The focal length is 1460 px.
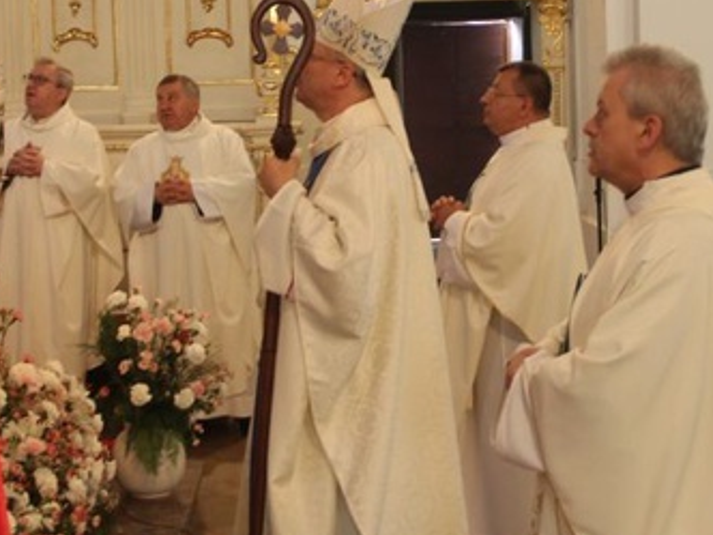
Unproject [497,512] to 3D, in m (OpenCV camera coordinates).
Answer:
(0.52, 0.90, 5.45)

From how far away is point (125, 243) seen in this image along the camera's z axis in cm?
822

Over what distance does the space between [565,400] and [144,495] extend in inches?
128

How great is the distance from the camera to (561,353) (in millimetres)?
3078

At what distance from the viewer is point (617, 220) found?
8251 mm

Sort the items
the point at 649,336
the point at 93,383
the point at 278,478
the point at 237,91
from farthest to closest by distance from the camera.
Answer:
the point at 237,91
the point at 93,383
the point at 278,478
the point at 649,336

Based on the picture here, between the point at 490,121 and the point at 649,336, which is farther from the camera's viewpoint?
the point at 490,121

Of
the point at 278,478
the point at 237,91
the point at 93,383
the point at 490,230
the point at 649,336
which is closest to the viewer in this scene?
the point at 649,336

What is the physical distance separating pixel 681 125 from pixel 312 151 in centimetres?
144

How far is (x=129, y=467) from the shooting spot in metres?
5.72

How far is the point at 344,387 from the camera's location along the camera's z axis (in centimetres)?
386

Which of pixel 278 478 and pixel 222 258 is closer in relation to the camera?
pixel 278 478

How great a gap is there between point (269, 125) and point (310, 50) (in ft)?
18.2

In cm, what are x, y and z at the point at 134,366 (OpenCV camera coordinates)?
(-84, 37, 551)

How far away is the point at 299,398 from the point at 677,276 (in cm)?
135

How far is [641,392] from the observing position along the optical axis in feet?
9.13

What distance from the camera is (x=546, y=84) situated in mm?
5344

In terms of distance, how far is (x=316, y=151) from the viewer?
402cm

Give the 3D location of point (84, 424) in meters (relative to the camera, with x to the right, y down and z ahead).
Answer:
(-0.80, 0.46, 4.35)

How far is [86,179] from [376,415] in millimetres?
4294

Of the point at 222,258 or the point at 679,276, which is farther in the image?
the point at 222,258

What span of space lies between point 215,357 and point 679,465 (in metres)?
4.50

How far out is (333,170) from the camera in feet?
12.7
